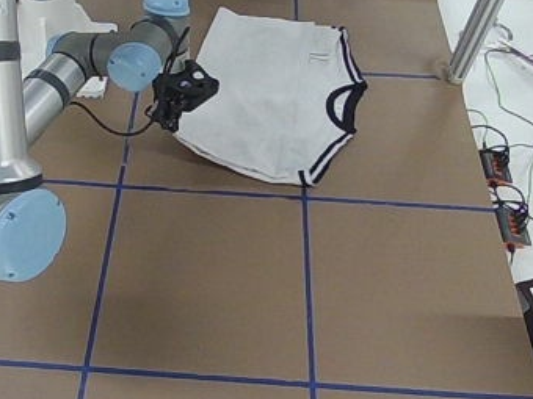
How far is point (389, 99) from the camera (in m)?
1.411
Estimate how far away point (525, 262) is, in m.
1.267
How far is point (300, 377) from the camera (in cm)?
101.3
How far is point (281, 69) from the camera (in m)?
1.466
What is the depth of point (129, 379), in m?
1.011
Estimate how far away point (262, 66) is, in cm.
146.1
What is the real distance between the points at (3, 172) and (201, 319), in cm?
52.9
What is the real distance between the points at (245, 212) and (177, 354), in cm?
34.0
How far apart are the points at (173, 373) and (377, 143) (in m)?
0.706
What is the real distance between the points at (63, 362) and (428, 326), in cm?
67.0
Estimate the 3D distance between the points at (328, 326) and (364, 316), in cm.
7.2
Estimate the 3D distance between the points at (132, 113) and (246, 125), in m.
0.275
